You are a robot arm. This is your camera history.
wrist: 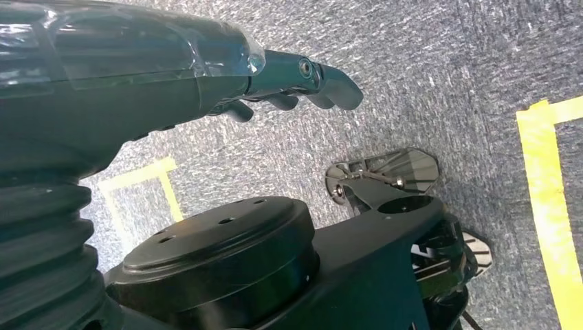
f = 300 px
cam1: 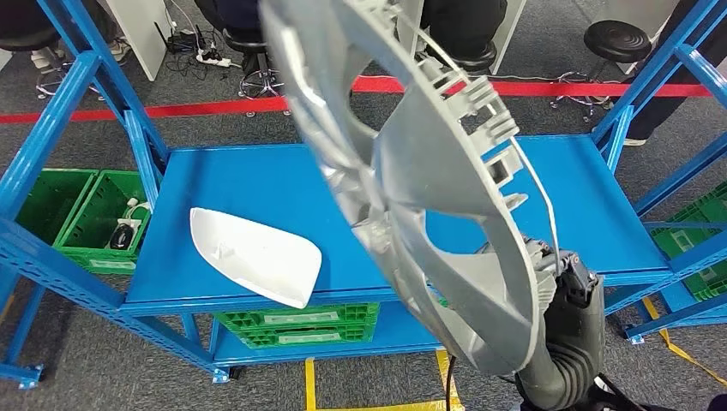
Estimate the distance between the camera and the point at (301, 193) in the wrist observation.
~63.0 centimeters

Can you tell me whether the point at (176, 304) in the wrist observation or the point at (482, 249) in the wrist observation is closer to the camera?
The point at (176, 304) in the wrist observation

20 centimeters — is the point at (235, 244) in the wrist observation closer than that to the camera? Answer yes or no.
Yes

